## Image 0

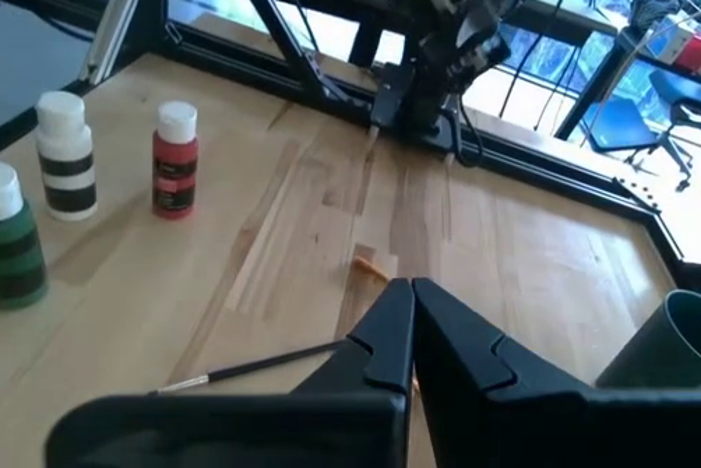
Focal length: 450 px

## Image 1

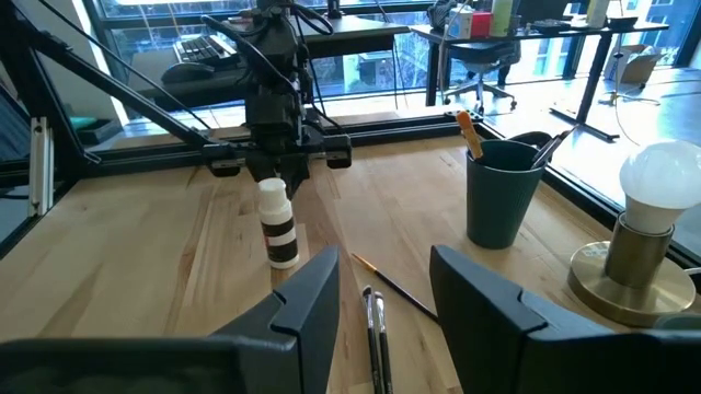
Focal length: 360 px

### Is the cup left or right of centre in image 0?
Right

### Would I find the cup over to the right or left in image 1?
Right

